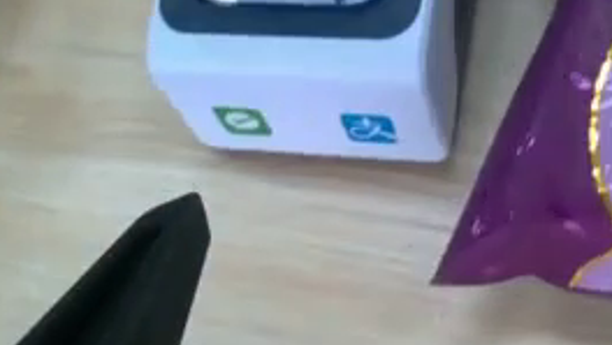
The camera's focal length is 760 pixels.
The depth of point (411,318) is 9.9 inches.
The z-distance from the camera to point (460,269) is 8.5 inches.
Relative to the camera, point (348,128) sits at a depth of 9.4 inches.
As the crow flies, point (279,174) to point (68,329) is 7.5 inches.
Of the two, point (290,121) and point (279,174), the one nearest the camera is point (290,121).
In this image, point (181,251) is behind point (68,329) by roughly 0.9 inches.
